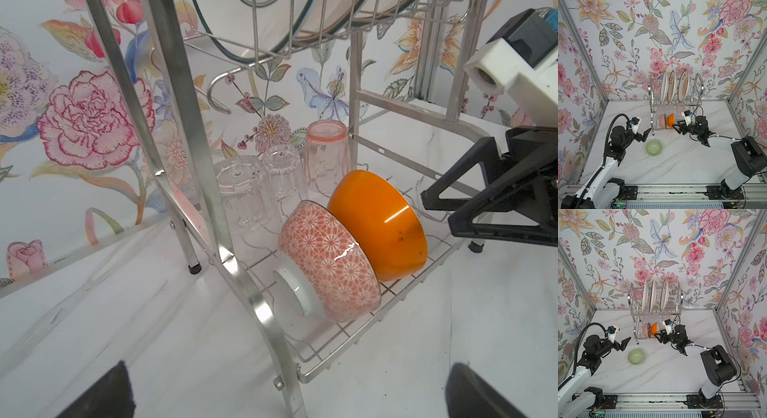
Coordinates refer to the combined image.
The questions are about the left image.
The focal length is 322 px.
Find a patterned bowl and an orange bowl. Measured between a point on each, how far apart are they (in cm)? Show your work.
Patterned bowl: pixel (324, 265), depth ≈ 25.9 cm
Orange bowl: pixel (379, 220), depth ≈ 28.7 cm
Gap in the image plane ≈ 6.1 cm
Depth gap = 28.7 − 25.9 = 2.8 cm
Distance = √(gap in the image plane² + depth gap²) = √(6.1² + 2.8²) = 6.7 cm
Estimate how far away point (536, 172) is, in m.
0.217
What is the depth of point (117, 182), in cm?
51.8
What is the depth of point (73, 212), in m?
0.495
